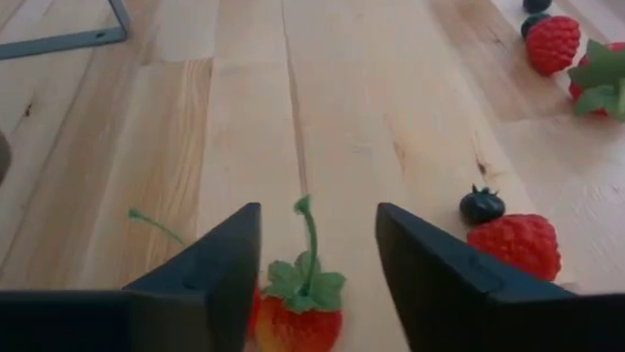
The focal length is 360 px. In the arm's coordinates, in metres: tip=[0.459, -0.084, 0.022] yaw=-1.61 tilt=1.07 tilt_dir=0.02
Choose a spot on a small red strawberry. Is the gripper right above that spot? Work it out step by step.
Small red strawberry: at (295, 313)
Going straight down, the gripper lands at: (328, 260)
Gap right in the image ≈ -0.010 m
Gap up in the image ≈ -0.022 m
Image right, in the arm's axes = (cos(yaw), sin(yaw)) = (cos(-1.61), sin(-1.61)) = (-0.039, -0.999)
Image up, in the arm's axes = (-sin(yaw), cos(yaw)) = (0.999, -0.039)
Move = gap right × image right + gap up × image up = -0.010 × (-0.039, -0.999) + (-0.022) × (0.999, -0.039) = (-0.022, 0.011) m
Goal = tip + move = (0.459, -0.084) + (-0.022, 0.011) = (0.437, -0.073) m
Length of the move = √((-0.022)² + 0.011²) = 0.025 m
Lined up (within 0.02 m)? 0.025 ≥ 0.02, so no
